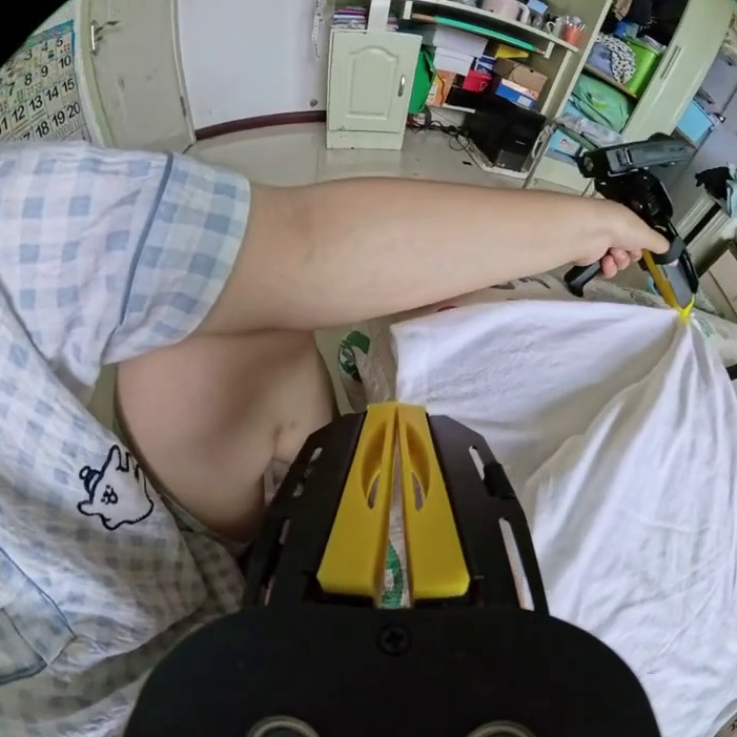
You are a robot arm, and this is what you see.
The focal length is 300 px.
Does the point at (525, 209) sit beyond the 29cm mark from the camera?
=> no
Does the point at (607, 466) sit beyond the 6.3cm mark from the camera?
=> yes
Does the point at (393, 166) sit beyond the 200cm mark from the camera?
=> no
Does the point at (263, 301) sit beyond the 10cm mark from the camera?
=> yes
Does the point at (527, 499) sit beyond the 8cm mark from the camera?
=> yes
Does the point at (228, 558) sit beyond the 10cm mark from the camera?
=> yes
